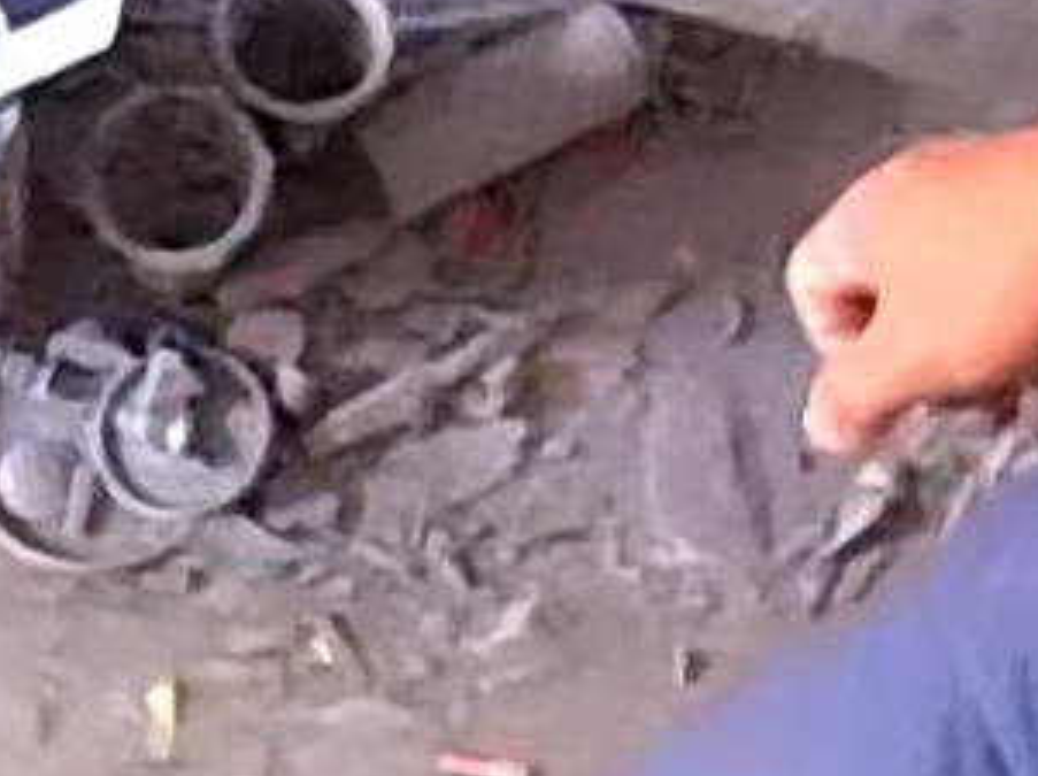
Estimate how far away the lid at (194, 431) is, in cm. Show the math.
Endpoints: (86, 431), (280, 431)
Real span ≈ 10.6 cm
Span in pixels = 280 − 86 = 194 px
Focal length ≈ 2400 px
Distance = focal length × real span / span in pixels = 2400 × 10.6 / 194 = 131.1 cm
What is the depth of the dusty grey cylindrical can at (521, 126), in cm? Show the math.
Endpoints: (370, 170), (641, 40)
Real span ≈ 16.8 cm
Span in pixels = √((641 − 370)² + (170 − 40)²) = 301 px
Distance = focal length × real span / span in pixels = 2400 × 16.8 / 301 = 134.0 cm
